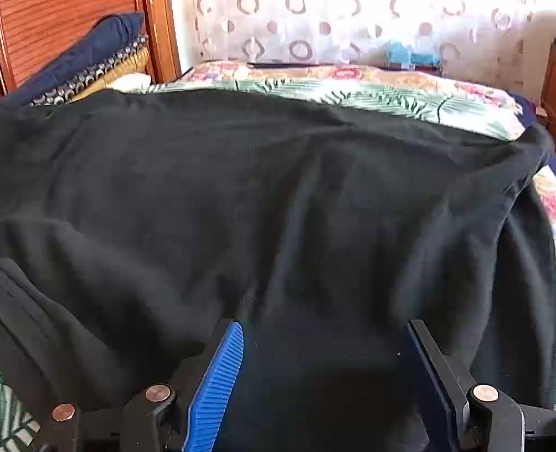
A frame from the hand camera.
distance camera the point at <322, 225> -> roughly 0.174 m
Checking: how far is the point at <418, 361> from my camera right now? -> roughly 0.086 m
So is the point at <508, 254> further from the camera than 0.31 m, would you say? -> no
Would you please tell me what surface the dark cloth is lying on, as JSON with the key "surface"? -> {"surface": "bed"}
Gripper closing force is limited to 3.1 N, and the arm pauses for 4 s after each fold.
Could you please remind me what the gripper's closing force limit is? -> The gripper's closing force limit is 3.1 N.
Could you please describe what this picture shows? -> A large piece of black fabric is spread over a bed with a leaf and flower patterned cover, with gripper fingers visible at the bottom and a patterned curtain behind.
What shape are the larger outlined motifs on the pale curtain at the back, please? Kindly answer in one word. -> Round
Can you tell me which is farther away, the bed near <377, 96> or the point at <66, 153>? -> the bed near <377, 96>
